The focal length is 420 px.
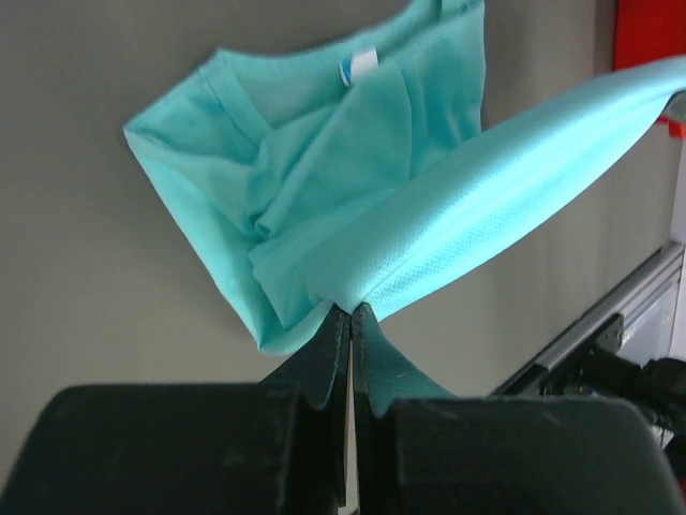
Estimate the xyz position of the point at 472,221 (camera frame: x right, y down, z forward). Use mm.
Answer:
(48, -14, 162)

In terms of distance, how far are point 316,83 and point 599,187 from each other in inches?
15.99

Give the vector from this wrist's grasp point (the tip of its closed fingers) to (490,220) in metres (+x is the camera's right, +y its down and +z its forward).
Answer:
(0.056, -0.034, 0.019)

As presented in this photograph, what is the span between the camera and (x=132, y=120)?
0.702ft

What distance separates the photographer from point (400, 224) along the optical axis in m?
0.147

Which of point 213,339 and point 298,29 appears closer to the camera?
point 298,29

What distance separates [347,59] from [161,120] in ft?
0.396

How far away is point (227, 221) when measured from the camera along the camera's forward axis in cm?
25.2

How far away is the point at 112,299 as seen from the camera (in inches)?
9.17

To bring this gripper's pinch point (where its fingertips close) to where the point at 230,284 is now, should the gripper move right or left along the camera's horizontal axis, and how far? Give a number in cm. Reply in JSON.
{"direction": "left", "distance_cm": 7.4}

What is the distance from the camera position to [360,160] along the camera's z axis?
285 mm

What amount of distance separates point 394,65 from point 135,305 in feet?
0.724

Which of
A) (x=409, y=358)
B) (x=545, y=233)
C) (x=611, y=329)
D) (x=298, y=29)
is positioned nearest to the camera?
(x=298, y=29)

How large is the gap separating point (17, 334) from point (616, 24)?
56.7 cm

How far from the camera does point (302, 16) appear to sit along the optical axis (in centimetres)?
24.8

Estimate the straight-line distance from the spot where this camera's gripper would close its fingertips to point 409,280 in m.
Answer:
0.024

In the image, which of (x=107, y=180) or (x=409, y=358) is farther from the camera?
(x=409, y=358)

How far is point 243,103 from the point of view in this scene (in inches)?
9.50

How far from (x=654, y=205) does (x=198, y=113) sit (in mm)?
654

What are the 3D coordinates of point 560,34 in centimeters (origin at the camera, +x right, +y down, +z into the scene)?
(19.5, -20.6, 38.2)

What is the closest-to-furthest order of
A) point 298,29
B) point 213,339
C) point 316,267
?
1. point 316,267
2. point 298,29
3. point 213,339

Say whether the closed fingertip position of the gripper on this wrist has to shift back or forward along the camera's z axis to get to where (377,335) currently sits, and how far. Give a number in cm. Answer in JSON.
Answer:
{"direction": "back", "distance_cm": 4.0}

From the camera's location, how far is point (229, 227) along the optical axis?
0.831 ft

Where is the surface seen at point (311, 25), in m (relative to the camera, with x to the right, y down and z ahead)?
(-0.023, -0.141, 0.252)

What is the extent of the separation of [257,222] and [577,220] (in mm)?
406

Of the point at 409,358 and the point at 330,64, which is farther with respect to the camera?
the point at 409,358

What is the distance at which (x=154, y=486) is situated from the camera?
3.0 centimetres
